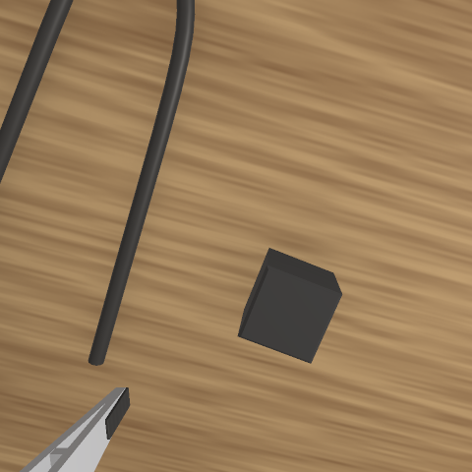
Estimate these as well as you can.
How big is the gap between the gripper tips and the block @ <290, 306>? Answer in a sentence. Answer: From the end effector fingertips to the block @ <290, 306> it is 45 mm.
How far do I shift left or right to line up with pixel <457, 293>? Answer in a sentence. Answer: Compared with the fingertips, pixel <457, 293> sits off to the side by 67 mm right.
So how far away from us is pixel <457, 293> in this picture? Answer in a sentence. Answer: The estimated depth of pixel <457, 293> from the camera is 192 mm.
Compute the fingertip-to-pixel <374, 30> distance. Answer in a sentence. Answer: The gap between the jaw tips and pixel <374, 30> is about 138 mm.
